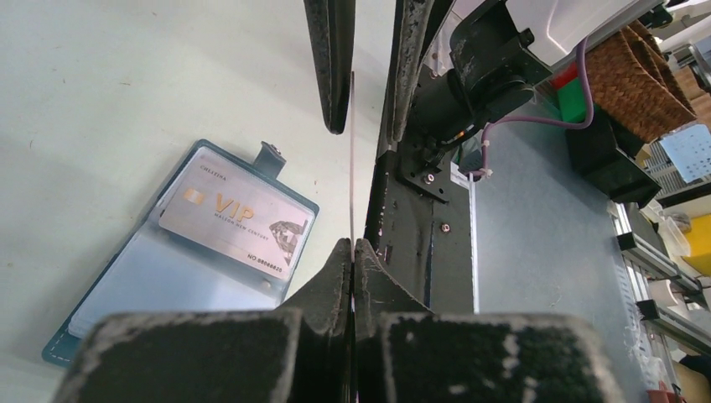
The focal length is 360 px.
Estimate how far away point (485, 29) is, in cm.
31.8
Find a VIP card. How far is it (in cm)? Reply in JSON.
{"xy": [228, 211], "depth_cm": 23.8}
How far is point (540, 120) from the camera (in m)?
0.58
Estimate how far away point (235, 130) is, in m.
0.28
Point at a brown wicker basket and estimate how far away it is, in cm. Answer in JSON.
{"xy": [638, 94], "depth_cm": 57.0}
